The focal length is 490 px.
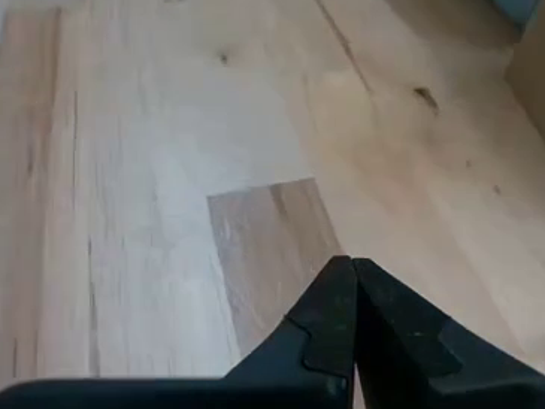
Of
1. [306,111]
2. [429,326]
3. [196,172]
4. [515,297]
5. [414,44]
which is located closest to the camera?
[429,326]

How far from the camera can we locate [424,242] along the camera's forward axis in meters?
0.18

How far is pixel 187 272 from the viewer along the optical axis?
0.17 metres

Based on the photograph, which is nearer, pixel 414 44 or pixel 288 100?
pixel 288 100

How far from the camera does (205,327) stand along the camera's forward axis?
158 millimetres

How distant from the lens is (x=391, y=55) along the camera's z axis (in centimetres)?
25.7

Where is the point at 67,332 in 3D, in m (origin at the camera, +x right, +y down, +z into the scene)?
(-0.064, 0.040, 0.157)

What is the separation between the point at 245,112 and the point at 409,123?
77mm

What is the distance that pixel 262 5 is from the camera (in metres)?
0.29

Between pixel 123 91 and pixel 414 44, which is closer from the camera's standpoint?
pixel 123 91

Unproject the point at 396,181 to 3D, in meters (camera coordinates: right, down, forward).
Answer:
(0.052, -0.010, 0.199)

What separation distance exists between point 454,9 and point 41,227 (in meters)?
0.26

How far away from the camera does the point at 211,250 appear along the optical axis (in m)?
0.18

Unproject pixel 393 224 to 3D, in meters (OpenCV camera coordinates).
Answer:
(0.047, 0.008, 0.184)

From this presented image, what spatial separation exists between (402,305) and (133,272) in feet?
0.38

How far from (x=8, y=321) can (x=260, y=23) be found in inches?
7.77

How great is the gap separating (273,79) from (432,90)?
80 mm

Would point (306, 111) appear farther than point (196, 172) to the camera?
Yes

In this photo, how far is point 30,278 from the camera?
0.17 meters

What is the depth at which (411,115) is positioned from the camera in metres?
0.23

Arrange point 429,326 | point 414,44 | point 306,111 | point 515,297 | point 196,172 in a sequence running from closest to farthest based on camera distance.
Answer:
point 429,326, point 515,297, point 196,172, point 306,111, point 414,44

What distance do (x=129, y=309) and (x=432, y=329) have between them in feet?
0.38

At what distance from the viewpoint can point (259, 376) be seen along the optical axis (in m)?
0.06
